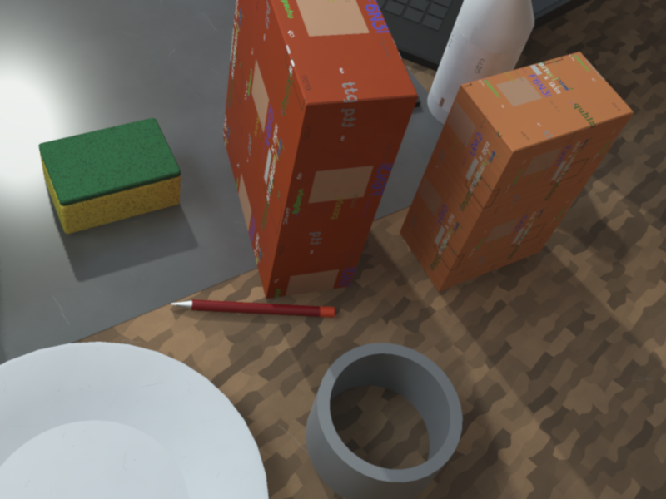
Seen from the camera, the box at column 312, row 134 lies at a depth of 17.7 in.
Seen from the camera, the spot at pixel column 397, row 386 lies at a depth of 22.0 in.
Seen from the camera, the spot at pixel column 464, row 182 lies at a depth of 21.4 in.
